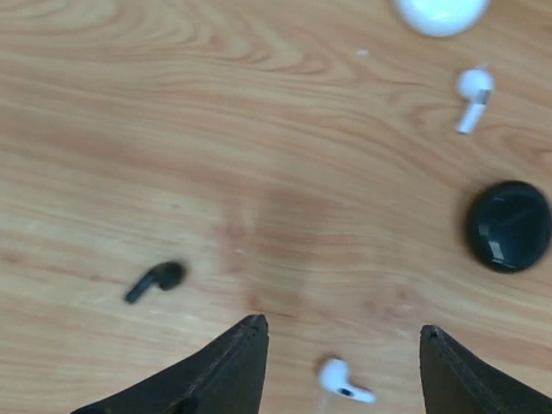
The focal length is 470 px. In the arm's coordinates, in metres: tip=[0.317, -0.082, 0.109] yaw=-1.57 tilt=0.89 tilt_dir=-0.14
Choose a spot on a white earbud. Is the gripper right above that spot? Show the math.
White earbud: at (333, 376)
Going straight down, the gripper lands at: (310, 308)
Error right in the picture ≈ 0.011 m
Error up in the picture ≈ -0.034 m
Picture right, in the arm's axes = (cos(yaw), sin(yaw)) = (cos(-1.57), sin(-1.57)) = (0.001, -1.000)
Picture up, in the arm's axes = (-sin(yaw), cos(yaw)) = (1.000, 0.001)
Move = error right × picture right + error up × picture up = 0.011 × (0.001, -1.000) + (-0.034) × (1.000, 0.001) = (-0.034, -0.011) m
New position = tip + move = (0.317, -0.082) + (-0.034, -0.011) = (0.283, -0.093) m
Distance to move = √((-0.034)² + (-0.011)²) = 0.036 m
Lined up (within 0.02 m)? 0.036 ≥ 0.02, so no
